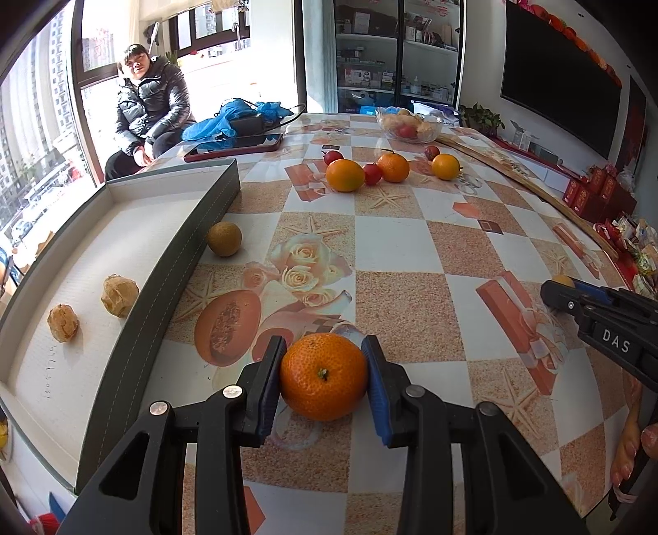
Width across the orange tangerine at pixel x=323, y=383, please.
1.4 inches

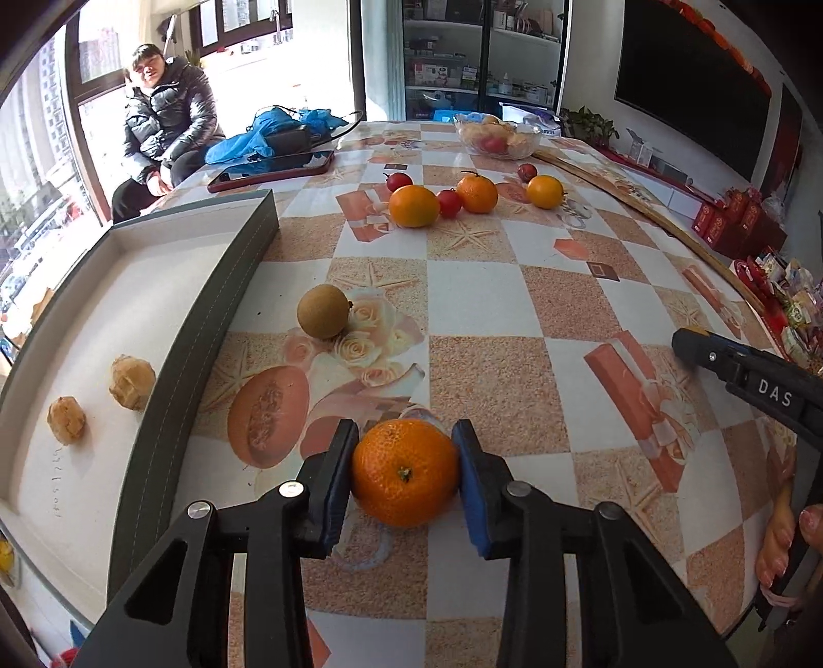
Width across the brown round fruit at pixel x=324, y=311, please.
1.0 inches

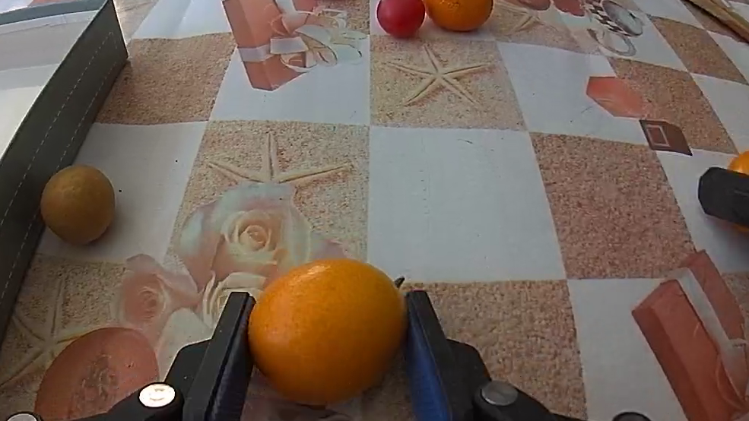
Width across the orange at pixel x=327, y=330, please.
1.4 inches

